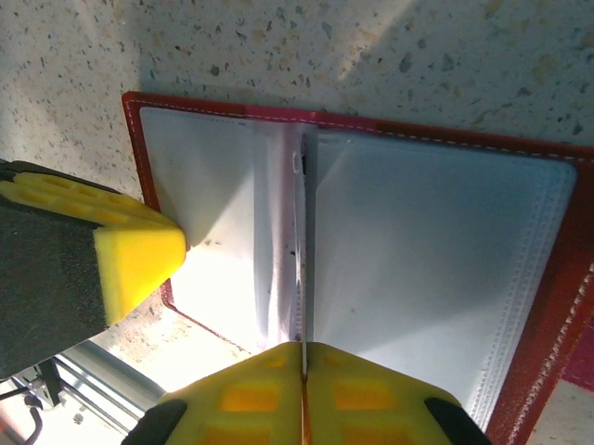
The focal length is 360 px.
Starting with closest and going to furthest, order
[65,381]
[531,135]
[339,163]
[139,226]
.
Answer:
[531,135] < [339,163] < [139,226] < [65,381]

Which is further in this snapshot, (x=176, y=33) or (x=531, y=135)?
(x=176, y=33)

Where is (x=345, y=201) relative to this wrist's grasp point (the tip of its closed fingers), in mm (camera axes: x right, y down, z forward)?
(13, -42, 17)

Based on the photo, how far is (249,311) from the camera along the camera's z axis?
0.15 meters

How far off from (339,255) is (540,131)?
6.4 cm

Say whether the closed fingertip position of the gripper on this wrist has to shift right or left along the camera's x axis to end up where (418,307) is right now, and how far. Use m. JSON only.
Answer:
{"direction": "right", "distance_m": 0.035}

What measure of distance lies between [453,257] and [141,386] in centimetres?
23.7

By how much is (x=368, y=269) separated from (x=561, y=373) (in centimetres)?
5.8

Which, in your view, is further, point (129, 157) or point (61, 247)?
point (129, 157)

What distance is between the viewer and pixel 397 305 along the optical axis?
11.5cm

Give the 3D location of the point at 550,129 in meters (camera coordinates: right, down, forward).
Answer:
(0.056, -0.022, 0.080)

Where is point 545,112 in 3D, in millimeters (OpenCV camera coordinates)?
(54, -25, 79)

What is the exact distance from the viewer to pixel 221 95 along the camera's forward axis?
12.2 cm

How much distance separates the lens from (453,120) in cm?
8.9

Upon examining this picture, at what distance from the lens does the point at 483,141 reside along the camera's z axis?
87mm

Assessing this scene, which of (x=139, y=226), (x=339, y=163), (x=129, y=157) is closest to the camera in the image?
(x=339, y=163)

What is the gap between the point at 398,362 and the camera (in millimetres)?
123

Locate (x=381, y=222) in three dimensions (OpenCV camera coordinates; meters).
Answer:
(0.024, -0.001, 0.106)

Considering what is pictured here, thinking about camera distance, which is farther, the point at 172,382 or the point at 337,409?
the point at 172,382

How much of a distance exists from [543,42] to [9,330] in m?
0.16

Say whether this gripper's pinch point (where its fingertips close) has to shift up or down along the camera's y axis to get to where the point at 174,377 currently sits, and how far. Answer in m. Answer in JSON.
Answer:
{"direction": "down", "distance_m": 0.056}

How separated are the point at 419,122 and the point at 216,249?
9.2 cm

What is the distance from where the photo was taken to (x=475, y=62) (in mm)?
82

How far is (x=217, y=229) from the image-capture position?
0.469 ft

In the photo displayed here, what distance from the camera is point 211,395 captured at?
2.56 inches

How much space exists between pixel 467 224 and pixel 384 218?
0.02 metres

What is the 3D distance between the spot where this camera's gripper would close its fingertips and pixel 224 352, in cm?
9.8
